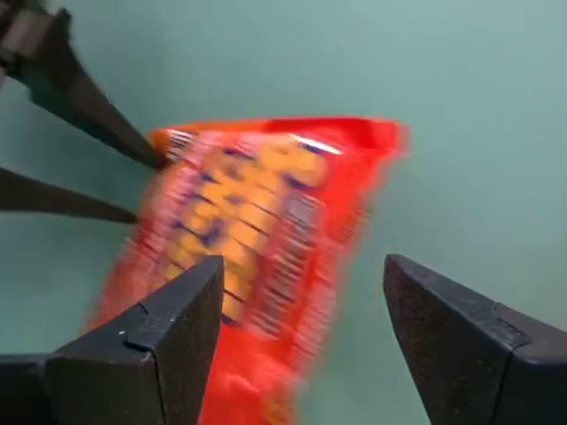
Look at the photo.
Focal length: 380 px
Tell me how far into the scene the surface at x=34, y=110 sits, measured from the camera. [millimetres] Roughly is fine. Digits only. 214
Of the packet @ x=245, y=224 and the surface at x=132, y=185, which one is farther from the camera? surface at x=132, y=185
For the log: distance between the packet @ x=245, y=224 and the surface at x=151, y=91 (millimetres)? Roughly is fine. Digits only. 111
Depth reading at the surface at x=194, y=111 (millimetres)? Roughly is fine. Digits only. 203
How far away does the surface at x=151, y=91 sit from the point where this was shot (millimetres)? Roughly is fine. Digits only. 208
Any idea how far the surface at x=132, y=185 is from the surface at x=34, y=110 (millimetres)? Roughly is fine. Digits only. 78
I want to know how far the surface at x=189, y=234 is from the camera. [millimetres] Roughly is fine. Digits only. 155
